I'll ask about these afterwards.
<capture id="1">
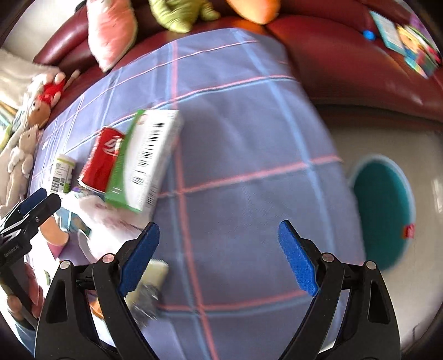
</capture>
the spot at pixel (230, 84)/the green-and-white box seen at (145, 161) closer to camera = green-and-white box seen at (145, 161)
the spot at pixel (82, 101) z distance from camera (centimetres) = 36.2
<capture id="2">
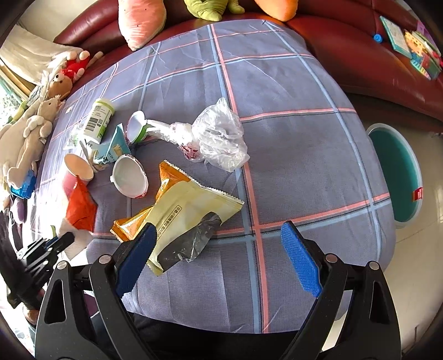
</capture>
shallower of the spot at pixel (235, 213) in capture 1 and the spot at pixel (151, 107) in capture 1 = spot at pixel (235, 213) in capture 1
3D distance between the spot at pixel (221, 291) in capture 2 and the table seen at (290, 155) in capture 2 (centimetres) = 18.5
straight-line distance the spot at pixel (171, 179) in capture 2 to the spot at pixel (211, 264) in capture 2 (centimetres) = 10.6
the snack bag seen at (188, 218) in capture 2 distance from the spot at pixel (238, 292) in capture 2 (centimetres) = 10.6
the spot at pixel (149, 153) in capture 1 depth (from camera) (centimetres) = 19.6
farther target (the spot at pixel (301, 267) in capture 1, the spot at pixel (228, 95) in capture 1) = spot at pixel (228, 95) in capture 1
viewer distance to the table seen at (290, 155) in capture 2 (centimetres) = 19.9
